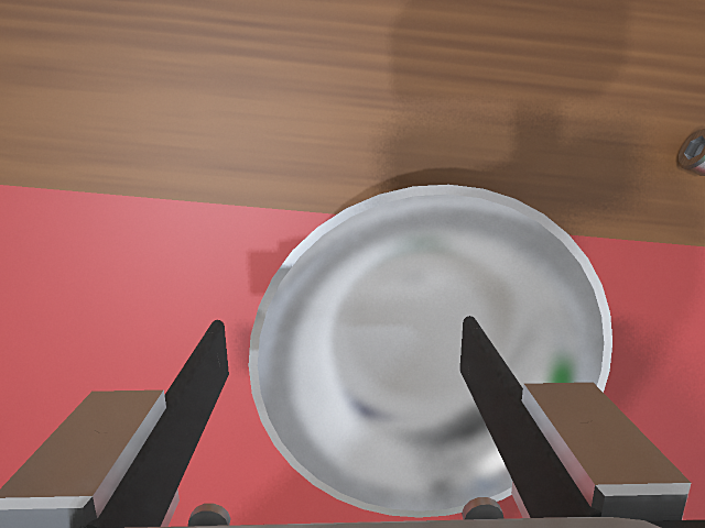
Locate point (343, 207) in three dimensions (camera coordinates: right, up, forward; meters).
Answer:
(-0.004, 0.021, 0.174)

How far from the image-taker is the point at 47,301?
0.591ft

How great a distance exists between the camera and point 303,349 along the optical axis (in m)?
0.177

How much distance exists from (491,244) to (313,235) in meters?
0.067

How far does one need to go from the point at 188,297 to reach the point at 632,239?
0.176 meters

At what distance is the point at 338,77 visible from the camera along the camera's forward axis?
0.162 meters

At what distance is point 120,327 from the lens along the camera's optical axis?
18.4 cm

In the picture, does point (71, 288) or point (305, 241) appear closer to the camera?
point (305, 241)

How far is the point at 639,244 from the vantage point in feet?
0.600

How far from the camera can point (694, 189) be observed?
0.177m

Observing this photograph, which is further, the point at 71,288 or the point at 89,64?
the point at 71,288

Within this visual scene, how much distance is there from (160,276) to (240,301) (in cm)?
3.2

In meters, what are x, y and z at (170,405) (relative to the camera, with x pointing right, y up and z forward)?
(-0.036, -0.028, 0.091)

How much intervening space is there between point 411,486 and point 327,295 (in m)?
0.083

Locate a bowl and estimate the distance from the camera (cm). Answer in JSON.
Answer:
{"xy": [397, 342], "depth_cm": 18.5}

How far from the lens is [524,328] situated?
0.596 feet

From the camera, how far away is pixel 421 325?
0.183 metres
